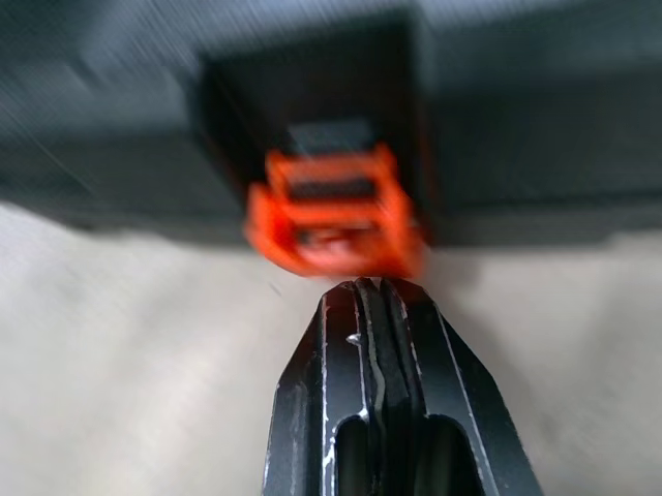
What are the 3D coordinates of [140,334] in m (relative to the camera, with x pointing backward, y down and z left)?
(-0.120, 0.025, 0.055)

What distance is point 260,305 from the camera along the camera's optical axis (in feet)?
0.363

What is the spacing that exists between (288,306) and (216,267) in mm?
27

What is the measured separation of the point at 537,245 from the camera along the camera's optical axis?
0.092 meters

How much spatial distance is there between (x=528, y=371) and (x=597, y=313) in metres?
0.018

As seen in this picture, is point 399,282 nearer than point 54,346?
Yes

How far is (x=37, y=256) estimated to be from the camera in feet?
0.486

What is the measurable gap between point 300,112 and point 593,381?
77 millimetres

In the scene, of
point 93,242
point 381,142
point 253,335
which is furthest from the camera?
point 93,242

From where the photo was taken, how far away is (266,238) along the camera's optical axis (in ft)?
0.232

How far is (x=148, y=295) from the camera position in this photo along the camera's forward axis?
0.125 m

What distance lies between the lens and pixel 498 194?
0.077 meters

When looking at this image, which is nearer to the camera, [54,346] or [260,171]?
[260,171]

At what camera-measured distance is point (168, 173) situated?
0.082 meters

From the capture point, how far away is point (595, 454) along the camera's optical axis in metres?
0.077

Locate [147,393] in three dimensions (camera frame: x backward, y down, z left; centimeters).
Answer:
(-11.1, 3.9, 4.9)

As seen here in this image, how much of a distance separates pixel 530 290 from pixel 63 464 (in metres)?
0.128

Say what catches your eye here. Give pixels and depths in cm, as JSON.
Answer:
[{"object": "orange latch", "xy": [333, 211], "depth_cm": 7.4}]
